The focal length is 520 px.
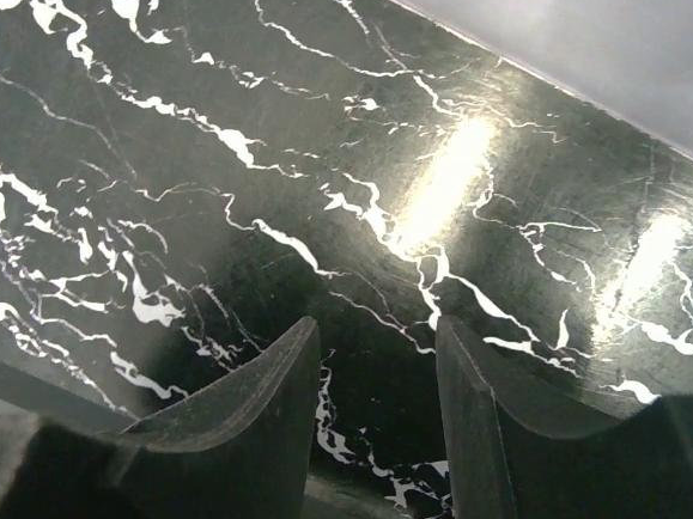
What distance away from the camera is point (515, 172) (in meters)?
0.266

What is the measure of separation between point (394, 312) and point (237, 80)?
0.163 metres

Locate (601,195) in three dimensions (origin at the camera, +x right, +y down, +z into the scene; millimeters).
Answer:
(130, -33, 255)

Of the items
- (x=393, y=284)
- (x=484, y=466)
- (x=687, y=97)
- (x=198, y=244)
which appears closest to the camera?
(x=484, y=466)

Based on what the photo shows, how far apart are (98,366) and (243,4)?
262 mm

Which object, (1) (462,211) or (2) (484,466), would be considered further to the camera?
(1) (462,211)

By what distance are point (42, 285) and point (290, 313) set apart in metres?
0.190

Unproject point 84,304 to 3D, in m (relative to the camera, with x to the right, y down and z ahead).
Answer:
(-0.181, 0.031, 0.373)

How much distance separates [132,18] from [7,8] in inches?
3.74

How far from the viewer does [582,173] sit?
10.08 inches

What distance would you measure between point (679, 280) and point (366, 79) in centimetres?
19.4

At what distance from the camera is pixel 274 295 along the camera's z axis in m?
0.324

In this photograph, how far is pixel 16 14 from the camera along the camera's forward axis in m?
0.349

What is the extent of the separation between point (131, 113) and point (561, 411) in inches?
12.95

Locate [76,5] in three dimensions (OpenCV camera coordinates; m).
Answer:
(-0.168, -0.159, 0.333)

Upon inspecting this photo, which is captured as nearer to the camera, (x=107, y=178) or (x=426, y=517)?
(x=426, y=517)

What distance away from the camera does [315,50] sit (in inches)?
11.40

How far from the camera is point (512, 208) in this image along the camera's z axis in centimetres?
27.0

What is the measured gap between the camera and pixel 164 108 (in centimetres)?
32.6

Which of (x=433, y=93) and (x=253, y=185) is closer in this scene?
(x=433, y=93)

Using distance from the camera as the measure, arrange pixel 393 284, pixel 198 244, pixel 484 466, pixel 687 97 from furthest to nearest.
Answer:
pixel 198 244 → pixel 393 284 → pixel 687 97 → pixel 484 466

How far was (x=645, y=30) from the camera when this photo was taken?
9.17 inches

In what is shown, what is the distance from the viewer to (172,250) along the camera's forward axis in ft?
1.122
